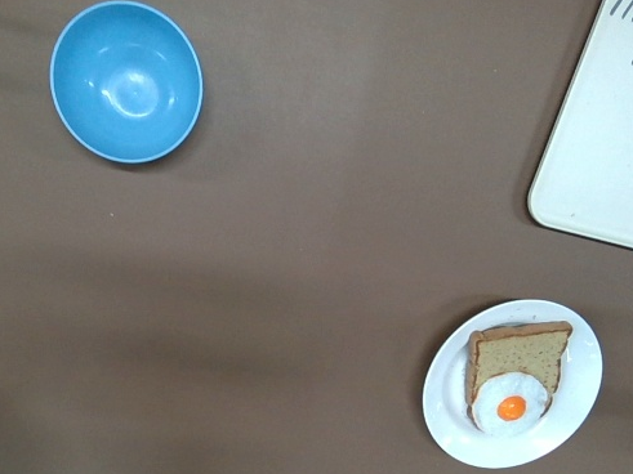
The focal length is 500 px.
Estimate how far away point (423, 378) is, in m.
0.62
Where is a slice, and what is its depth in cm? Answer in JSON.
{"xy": [530, 349], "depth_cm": 55.2}
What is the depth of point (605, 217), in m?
0.57
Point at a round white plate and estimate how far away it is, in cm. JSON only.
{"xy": [455, 433], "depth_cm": 62.9}
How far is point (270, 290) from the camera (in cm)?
57.0
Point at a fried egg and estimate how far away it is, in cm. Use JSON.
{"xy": [509, 402], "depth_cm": 60.2}
